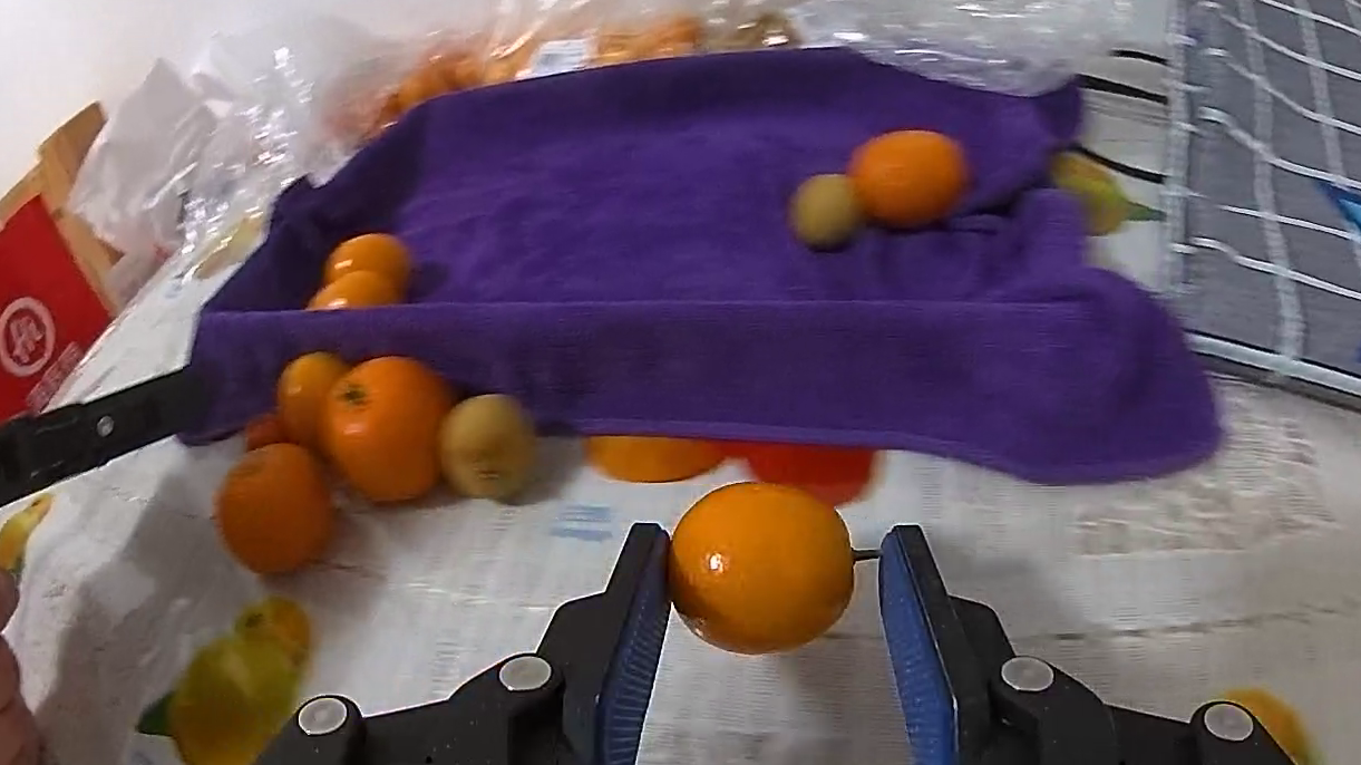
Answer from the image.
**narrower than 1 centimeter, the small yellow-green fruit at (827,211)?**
No.

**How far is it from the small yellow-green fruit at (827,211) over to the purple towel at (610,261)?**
approx 8.4 centimeters

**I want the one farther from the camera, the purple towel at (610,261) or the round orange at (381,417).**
The purple towel is deeper.

